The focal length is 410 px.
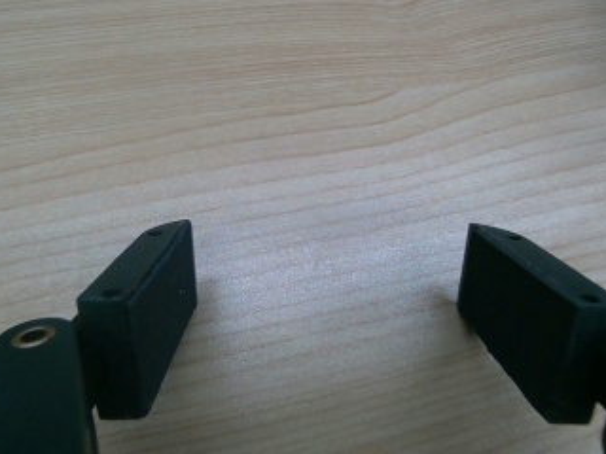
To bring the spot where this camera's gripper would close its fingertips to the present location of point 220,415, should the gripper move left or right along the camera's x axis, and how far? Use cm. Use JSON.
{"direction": "left", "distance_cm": 2.5}

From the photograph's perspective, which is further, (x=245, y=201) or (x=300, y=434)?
(x=245, y=201)

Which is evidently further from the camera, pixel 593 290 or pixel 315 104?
pixel 315 104

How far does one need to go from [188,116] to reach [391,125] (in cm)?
6.9

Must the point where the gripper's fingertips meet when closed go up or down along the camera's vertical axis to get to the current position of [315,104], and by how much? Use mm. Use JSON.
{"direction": "up", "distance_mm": 50}

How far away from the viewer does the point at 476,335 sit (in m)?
0.11

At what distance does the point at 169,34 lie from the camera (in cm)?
15.9

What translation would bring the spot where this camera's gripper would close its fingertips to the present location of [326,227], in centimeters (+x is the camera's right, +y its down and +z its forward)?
(0.1, -0.7, 0.7)

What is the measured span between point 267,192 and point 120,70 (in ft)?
0.25

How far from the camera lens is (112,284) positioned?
6.6 cm

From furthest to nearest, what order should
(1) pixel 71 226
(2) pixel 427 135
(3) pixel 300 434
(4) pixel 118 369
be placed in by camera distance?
(2) pixel 427 135
(1) pixel 71 226
(3) pixel 300 434
(4) pixel 118 369

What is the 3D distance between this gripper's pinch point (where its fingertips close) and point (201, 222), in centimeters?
3.8

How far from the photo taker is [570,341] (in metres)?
0.07

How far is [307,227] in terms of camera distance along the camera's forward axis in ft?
0.40

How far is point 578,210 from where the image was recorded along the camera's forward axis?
12.7cm

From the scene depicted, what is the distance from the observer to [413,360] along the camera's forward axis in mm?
104

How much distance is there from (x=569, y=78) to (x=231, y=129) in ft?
0.41

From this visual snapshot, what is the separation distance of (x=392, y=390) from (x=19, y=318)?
0.320 ft

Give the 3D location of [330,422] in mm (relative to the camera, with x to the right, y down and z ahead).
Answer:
(6, 46, 96)

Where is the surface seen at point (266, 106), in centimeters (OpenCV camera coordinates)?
(-1.3, -4.2, 14.2)

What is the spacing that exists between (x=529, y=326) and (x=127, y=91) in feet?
0.46

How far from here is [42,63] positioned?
149 mm

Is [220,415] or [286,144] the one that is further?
[286,144]

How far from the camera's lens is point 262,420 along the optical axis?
0.314 ft

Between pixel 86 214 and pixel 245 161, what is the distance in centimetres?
5.0

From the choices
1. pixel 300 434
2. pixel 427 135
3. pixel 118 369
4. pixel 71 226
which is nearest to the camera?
pixel 118 369

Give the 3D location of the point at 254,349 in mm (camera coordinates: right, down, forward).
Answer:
(-12, 31, 104)
